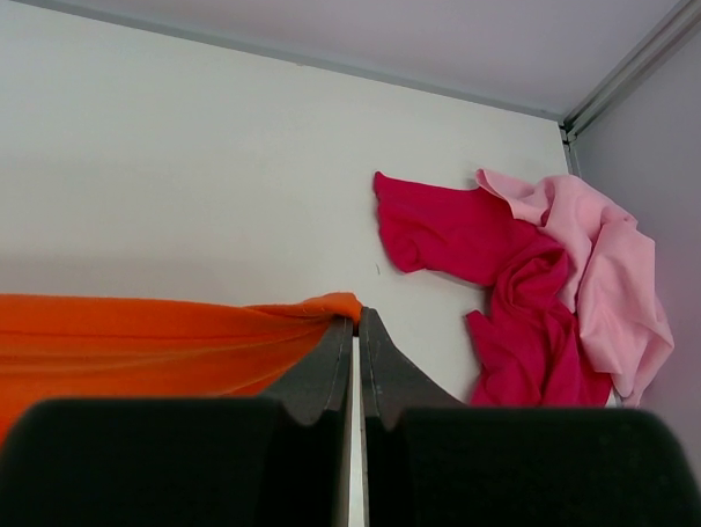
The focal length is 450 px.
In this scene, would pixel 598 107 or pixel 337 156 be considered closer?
pixel 337 156

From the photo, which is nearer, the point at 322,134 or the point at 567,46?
the point at 322,134

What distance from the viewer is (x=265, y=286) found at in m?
0.466

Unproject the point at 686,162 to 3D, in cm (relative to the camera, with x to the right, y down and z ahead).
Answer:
(41.1, -12.3, 53.8)

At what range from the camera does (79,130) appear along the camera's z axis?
0.484 meters

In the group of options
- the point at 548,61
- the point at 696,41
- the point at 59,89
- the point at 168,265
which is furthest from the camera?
the point at 548,61

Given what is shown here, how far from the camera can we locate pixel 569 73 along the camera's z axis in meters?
0.648

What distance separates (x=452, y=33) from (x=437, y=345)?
0.409m

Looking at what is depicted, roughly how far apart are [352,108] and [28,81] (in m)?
0.366

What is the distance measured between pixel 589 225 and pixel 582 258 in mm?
44

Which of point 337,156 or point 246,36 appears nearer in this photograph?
point 337,156

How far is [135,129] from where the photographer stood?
0.501 meters

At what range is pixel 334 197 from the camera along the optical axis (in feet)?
1.744

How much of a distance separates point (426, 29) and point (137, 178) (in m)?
0.406

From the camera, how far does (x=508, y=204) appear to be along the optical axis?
0.538 m

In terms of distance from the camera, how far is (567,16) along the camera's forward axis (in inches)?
22.30

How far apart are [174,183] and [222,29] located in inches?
9.59

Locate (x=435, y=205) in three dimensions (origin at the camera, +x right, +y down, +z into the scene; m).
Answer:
(0.105, -0.071, 0.554)

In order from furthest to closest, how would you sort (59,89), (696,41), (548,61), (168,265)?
(548,61) → (696,41) → (59,89) → (168,265)

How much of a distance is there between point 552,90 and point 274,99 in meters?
0.423

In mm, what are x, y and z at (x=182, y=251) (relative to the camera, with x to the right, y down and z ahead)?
(-170, -12, 458)

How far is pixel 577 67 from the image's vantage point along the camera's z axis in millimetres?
639

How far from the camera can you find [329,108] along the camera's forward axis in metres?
0.584
